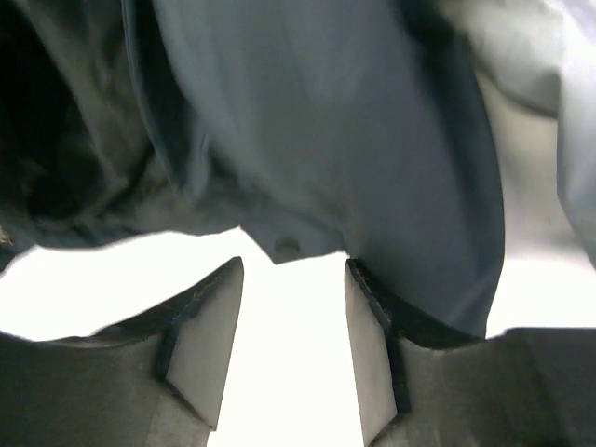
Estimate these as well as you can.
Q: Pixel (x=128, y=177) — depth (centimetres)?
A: Approx. 20.6 centimetres.
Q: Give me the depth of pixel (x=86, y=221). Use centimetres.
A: Approx. 22.4 centimetres.
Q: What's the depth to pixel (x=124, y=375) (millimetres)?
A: Approx. 55 millimetres.
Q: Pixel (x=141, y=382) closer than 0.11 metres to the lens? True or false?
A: True.
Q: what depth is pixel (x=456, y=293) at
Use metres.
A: Approx. 0.143 metres.
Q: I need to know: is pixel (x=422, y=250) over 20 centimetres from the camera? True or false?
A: False.
